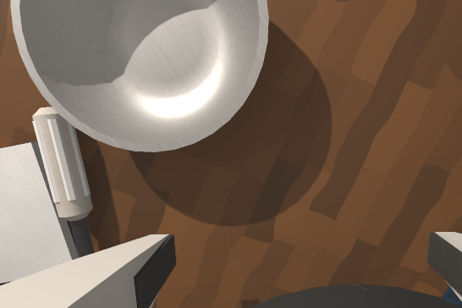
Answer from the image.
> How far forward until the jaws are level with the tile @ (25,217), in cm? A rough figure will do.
about 2 centimetres
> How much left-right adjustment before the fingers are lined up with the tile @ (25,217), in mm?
left: 124 millimetres
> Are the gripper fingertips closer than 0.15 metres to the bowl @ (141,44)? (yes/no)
yes
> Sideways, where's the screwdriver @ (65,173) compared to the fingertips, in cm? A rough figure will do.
left: 10 centimetres
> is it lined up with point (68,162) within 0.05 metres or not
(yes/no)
no
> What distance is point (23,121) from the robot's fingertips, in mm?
about 133 millimetres
